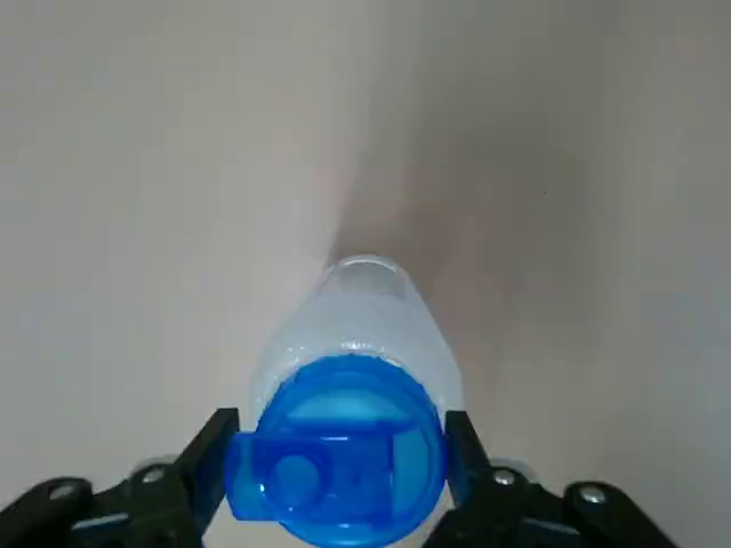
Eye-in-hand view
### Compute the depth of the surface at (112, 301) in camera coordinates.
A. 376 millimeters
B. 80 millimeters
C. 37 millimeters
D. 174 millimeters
A. 376 millimeters

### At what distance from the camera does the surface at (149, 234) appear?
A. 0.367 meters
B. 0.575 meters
A. 0.367 meters

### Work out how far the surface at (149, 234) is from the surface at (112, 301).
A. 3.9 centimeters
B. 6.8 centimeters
B. 6.8 centimeters

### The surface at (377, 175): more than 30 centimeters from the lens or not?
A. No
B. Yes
B. Yes

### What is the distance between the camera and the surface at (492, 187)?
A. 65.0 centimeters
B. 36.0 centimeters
B. 36.0 centimeters

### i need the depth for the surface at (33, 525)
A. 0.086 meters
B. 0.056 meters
A. 0.086 meters

